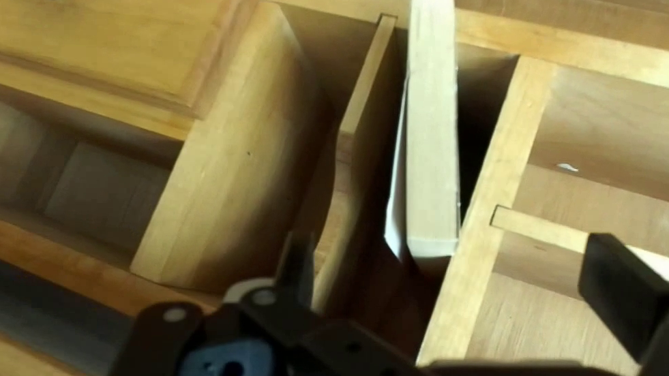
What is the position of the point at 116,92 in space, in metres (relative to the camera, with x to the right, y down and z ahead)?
(-0.115, -0.050, 0.269)

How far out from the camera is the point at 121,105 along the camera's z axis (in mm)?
271

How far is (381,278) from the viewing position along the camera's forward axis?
36.2cm

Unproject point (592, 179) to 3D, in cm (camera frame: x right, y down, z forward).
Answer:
(18.1, -0.6, 34.5)

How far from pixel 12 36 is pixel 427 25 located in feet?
0.73

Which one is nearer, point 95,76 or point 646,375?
point 646,375

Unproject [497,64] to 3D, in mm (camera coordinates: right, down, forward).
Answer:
(82, -62, 250)

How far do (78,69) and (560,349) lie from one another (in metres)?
0.34

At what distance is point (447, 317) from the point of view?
0.21m

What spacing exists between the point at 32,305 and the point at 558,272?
26.9 cm

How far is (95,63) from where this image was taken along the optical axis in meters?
0.26

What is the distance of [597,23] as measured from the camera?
380 mm

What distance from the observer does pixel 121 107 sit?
0.27 meters

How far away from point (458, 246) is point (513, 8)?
0.861 feet

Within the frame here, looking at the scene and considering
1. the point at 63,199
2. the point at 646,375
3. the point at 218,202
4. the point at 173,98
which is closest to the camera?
the point at 646,375

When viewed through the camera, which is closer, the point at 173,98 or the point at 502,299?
the point at 173,98

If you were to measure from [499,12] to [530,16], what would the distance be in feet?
0.08

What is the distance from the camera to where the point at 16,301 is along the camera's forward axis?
0.824 ft

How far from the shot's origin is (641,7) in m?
0.37

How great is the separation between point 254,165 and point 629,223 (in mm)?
257

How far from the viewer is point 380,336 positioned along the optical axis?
0.36m

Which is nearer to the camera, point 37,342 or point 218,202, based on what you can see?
point 37,342

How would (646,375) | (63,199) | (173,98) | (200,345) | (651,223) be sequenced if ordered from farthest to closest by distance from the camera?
(63,199), (651,223), (173,98), (200,345), (646,375)
